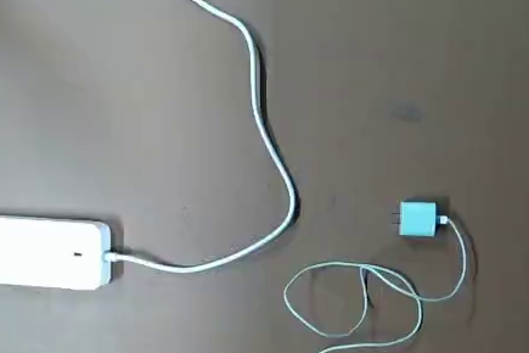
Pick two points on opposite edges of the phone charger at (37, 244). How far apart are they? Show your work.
True size ≈ 8.8 cm
Edge pixels: (35, 284), (39, 218)
Size in pixels = √((39 - 35)² + (284 - 218)²) = 66 px
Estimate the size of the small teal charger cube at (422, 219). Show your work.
True size ≈ 4.6 cm
Edge pixels: (400, 219), (437, 219)
Size in pixels = 437 - 400 = 37 px
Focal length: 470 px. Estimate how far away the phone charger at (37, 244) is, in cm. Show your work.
Depth = focal length · true size / size in pixels = 470 · 8.8 / 66 = 62.7 cm
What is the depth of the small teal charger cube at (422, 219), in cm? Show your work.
Depth = focal length · true size / size in pixels = 470 · 4.6 / 37 = 58.4 cm
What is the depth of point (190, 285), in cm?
63.5
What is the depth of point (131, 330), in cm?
64.5
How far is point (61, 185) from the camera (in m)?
0.624
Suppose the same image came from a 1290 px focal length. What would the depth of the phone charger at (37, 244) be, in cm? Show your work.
Depth = focal length · true size / size in pixels = 1290 · 8.8 / 66 = 172.0 cm
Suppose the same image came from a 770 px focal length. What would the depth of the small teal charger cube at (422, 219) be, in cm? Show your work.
Depth = focal length · true size / size in pixels = 770 · 4.6 / 37 = 95.7 cm
